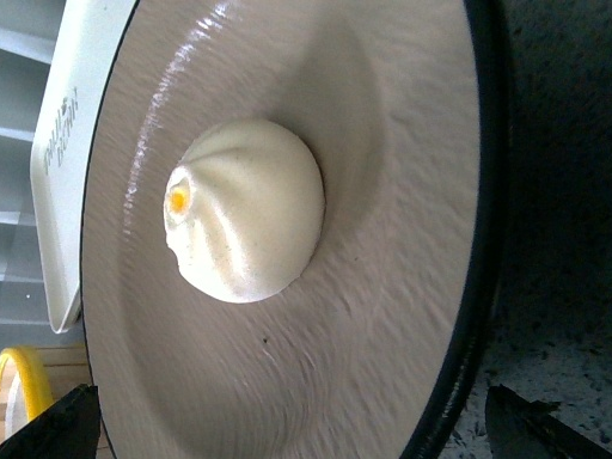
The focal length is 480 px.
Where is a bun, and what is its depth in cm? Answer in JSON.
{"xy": [244, 212], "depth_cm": 13.2}
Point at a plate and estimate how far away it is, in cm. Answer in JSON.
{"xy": [361, 360], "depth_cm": 11.0}
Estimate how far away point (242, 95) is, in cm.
18.1
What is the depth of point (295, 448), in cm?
12.8
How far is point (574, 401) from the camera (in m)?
0.106
